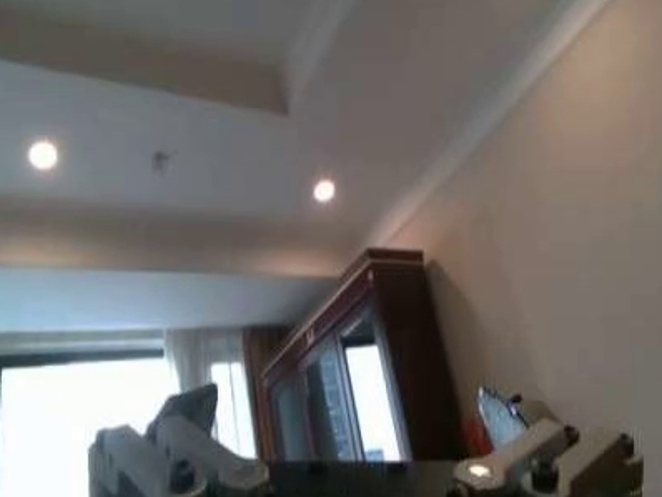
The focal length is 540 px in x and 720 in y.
Q1. Please report the distance between the lens and pixel 421,195.
A1. 11 feet

Q2. Say which is more distant from the camera: pixel 325,150 or pixel 589,82.
A2. pixel 325,150

Q3. By what amount is pixel 306,248 deeper than pixel 451,373?
A3. 2 feet

